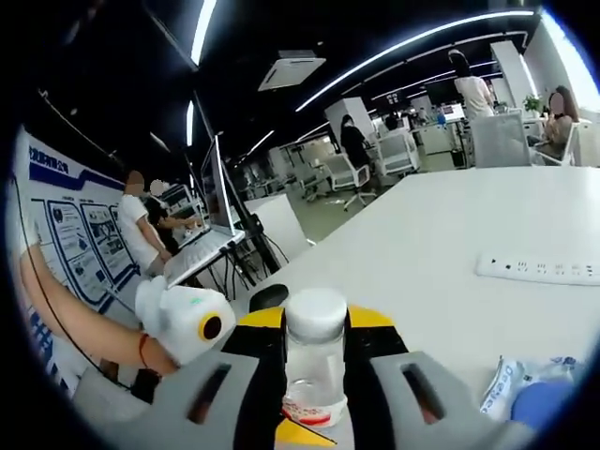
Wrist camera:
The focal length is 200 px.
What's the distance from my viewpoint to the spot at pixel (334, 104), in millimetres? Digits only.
5214

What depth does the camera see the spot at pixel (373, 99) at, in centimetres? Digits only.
296.5

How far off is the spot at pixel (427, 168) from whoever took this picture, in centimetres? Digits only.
354.3

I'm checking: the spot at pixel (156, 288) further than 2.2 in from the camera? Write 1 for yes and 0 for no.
1

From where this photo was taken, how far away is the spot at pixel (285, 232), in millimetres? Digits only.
1999

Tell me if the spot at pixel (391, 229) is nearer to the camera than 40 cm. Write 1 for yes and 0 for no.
0

